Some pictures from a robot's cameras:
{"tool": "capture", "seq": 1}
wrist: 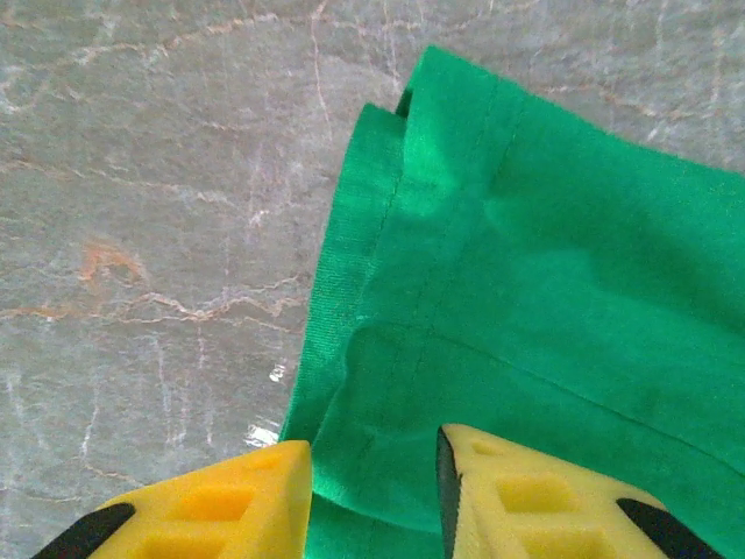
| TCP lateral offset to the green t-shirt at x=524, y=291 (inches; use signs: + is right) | +1.4 |
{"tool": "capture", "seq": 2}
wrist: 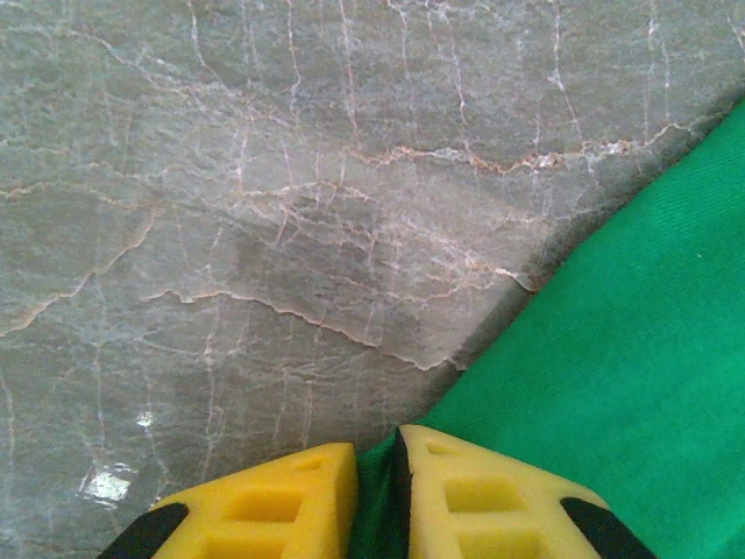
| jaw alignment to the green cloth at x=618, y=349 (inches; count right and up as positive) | [+2.0, +0.7] |
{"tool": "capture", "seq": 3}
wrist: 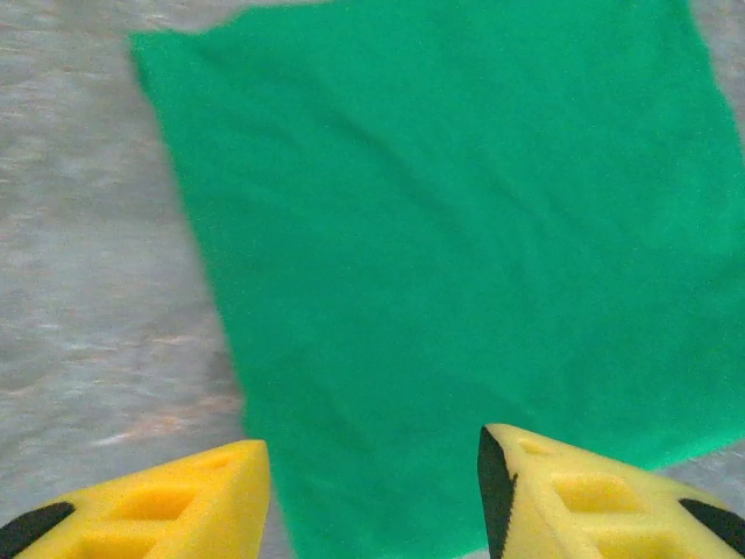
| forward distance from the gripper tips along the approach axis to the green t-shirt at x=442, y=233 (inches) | 4.9 |
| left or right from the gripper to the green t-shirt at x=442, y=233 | right |
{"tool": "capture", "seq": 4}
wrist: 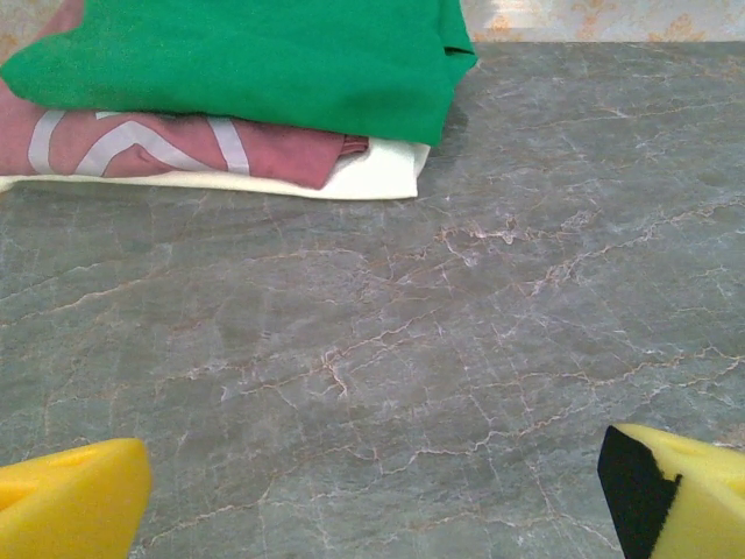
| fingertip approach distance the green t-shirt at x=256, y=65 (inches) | 7.4 |
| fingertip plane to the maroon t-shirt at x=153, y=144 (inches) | 6.9 |
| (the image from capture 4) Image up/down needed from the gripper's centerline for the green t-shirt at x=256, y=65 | up |
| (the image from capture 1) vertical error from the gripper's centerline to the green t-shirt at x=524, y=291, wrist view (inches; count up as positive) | +0.9 |
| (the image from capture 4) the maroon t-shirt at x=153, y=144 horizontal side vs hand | left |
